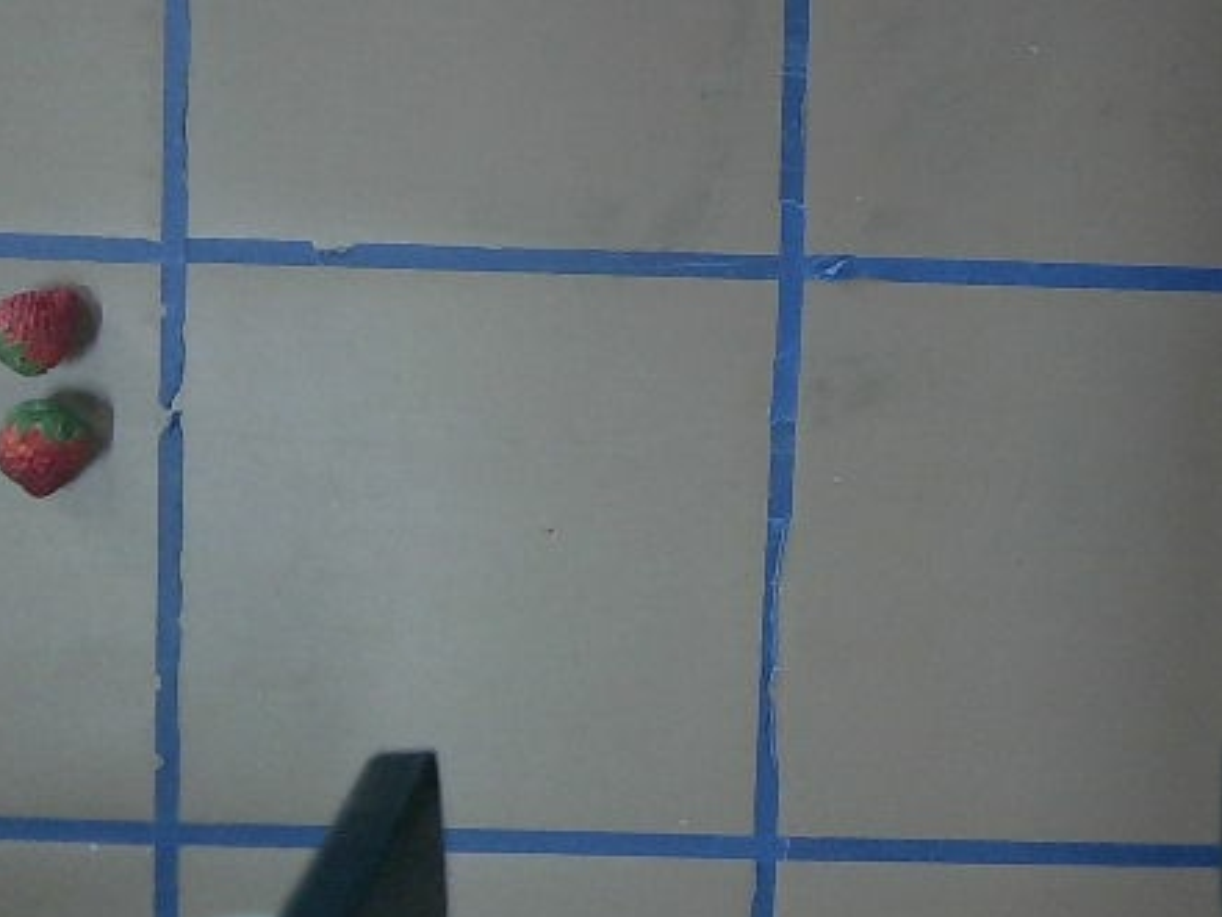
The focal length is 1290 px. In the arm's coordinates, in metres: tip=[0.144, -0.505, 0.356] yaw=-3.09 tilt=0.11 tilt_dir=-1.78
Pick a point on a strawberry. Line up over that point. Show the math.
Strawberry: at (37, 328)
Going straight down, the gripper lands at: (743, 460)
Offset right in the image ≈ -0.263 m
Offset up in the image ≈ 0.058 m
Image right, in the arm's axes = (cos(yaw), sin(yaw)) = (cos(-3.09), sin(-3.09)) = (-0.999, -0.052)
Image up, in the arm's axes = (-sin(yaw), cos(yaw)) = (0.052, -0.999)
Move = offset right · image right + offset up · image up = -0.263 · (-0.999, -0.052) + 0.058 · (0.052, -0.999) = (0.266, -0.044) m
New position = tip + move = (0.144, -0.505) + (0.266, -0.044) = (0.410, -0.549) m
Distance to move = √(0.266² + (-0.044)²) = 0.270 m
Lined up before moving (within 0.02 m)? 0.270 ≥ 0.02, so no
